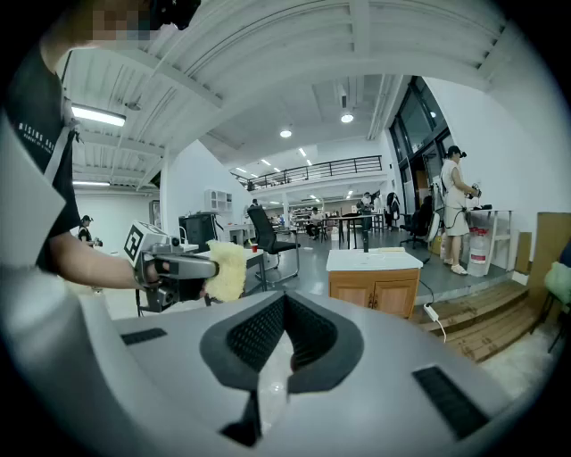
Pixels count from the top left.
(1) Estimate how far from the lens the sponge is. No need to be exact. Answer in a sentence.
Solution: Along the camera's viewing axis, the sponge is 0.2 m out.
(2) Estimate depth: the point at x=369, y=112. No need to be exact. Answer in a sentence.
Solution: The point at x=369, y=112 appears at a camera distance of 4.3 m.
